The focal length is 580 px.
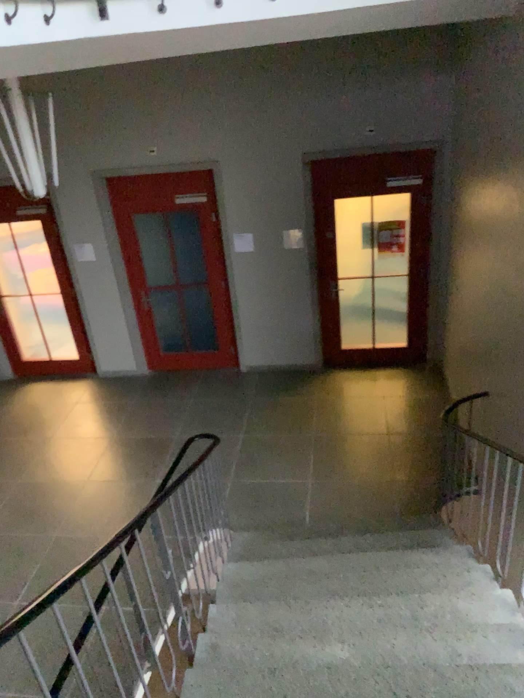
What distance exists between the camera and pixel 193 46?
306 centimetres

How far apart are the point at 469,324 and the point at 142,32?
3.26 meters

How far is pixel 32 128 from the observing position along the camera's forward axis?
3.79m

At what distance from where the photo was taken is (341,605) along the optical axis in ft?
10.2

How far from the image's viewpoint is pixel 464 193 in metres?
4.40

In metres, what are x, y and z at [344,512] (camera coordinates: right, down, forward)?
(0.67, 1.37, 4.68)

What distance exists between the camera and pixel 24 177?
3.98 m

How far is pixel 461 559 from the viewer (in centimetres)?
374

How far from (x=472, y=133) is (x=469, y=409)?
7.06 ft

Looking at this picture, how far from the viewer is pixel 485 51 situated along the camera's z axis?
384 centimetres

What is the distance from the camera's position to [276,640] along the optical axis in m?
2.75

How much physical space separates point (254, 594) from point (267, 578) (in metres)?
0.25

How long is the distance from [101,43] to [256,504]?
11.7ft

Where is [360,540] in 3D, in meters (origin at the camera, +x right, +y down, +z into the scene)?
(0.71, 1.41, 4.16)

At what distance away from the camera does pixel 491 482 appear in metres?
4.42

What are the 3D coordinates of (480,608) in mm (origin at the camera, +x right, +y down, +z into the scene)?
(1145, 1392, 3043)

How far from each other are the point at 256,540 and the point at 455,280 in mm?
2555
